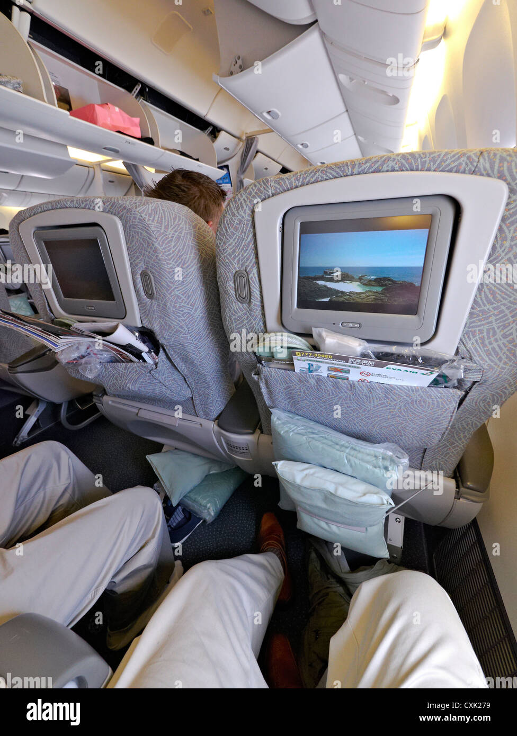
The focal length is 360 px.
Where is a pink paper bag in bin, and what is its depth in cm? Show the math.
Pixel: (109, 118)
Opposite edges: (71, 110), (139, 127)
Span in the image = √((139 − 71)² + (127 − 110)²) = 70 px
Physical span ≈ 31.2 cm
Depth = focal length × physical span / span in the image = 360 × 31.2 / 70 = 160.5 cm
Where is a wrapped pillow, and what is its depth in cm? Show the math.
Pixel: (333, 452)
Opposite edges: (271, 433), (405, 469)
Span in the image = √((405 − 271)² + (469 − 433)²) = 139 px
Physical span ≈ 26.6 cm
Depth = focal length × physical span / span in the image = 360 × 26.6 / 139 = 68.9 cm
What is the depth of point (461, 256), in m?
0.516
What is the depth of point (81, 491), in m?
0.933
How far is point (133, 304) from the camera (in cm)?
78.4
